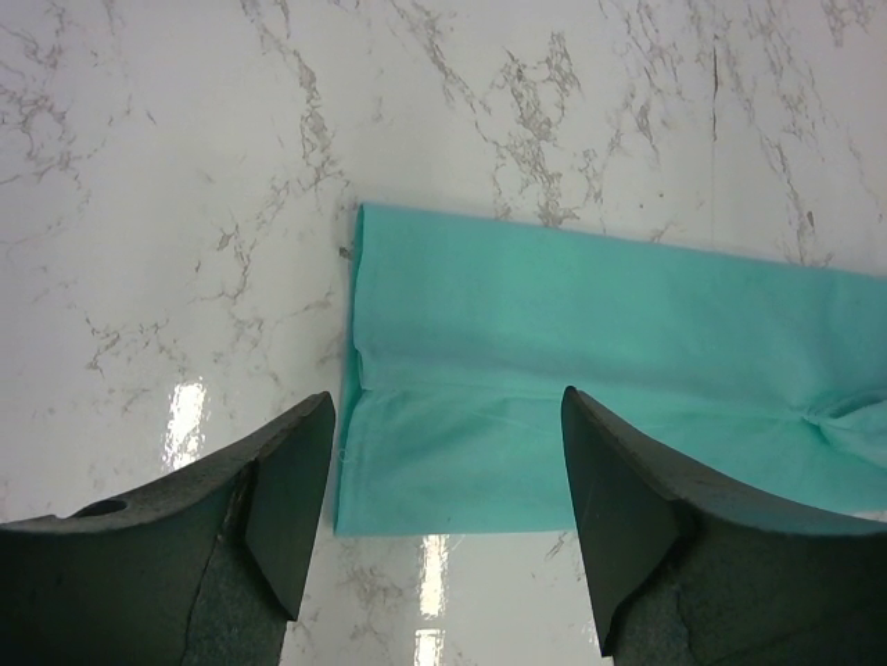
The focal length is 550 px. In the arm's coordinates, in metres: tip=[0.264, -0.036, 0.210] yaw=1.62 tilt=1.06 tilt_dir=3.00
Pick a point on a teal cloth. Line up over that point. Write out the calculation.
Teal cloth: pixel (746, 364)
Going straight down, the gripper lands at: (348, 412)
Error right in the image ≈ 0.322 m
Error up in the image ≈ 0.036 m
Image right, in the arm's axes = (cos(yaw), sin(yaw)) = (cos(1.62), sin(1.62)) = (-0.049, 0.999)
Image up, in the arm's axes = (-sin(yaw), cos(yaw)) = (-0.999, -0.049)
Move = error right × image right + error up × image up = 0.322 × (-0.049, 0.999) + 0.036 × (-0.999, -0.049) = (-0.052, 0.320) m
New position = tip + move = (0.264, -0.036) + (-0.052, 0.320) = (0.212, 0.284) m
Distance to move = √((-0.052)² + 0.320²) = 0.324 m
Lined up to begin with (within 0.02 m)? 0.324 ≥ 0.02, so no
